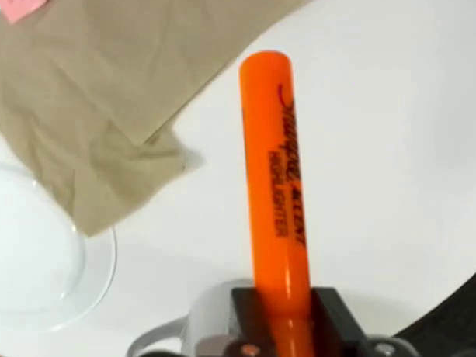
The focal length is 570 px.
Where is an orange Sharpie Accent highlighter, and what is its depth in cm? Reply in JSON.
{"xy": [282, 216], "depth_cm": 16.1}
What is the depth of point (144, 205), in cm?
43.5
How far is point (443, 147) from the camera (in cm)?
39.6
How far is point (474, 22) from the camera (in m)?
0.354
